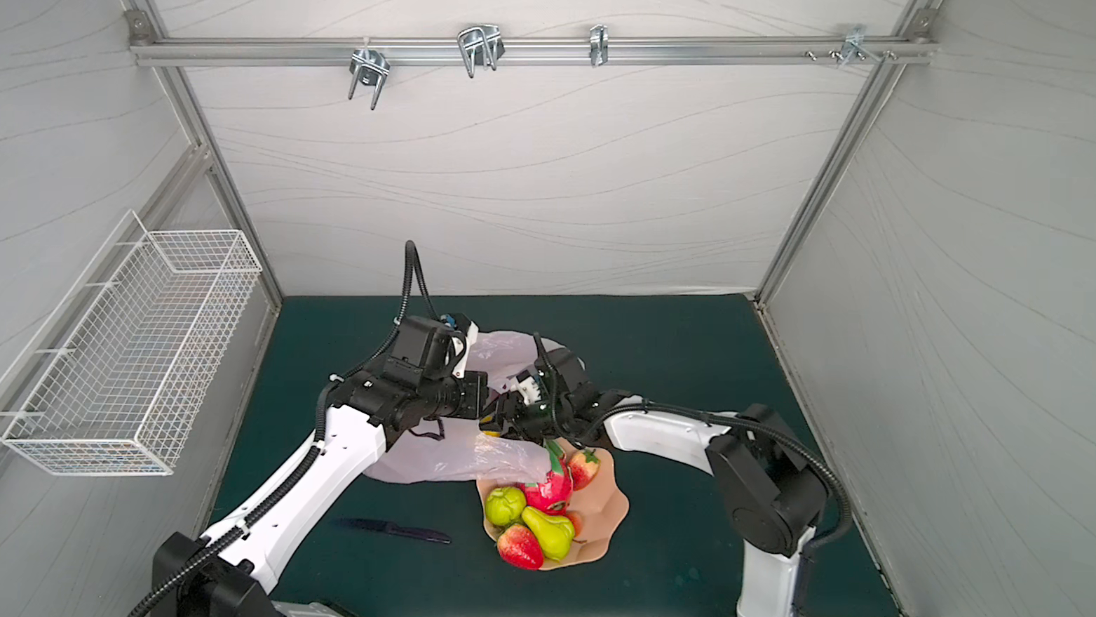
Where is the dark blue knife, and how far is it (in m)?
(432, 535), 0.872 m
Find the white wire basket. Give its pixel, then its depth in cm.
(118, 379), 69.9 cm
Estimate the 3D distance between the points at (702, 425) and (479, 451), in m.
0.322
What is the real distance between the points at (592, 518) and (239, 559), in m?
0.598
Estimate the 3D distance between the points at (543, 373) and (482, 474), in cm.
21.0
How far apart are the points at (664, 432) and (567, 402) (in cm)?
17.4
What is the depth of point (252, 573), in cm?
41.2
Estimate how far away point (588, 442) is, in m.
0.708
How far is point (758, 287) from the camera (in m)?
1.284
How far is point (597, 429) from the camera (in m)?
0.690
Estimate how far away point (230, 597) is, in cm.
39.3
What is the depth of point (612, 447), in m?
0.703
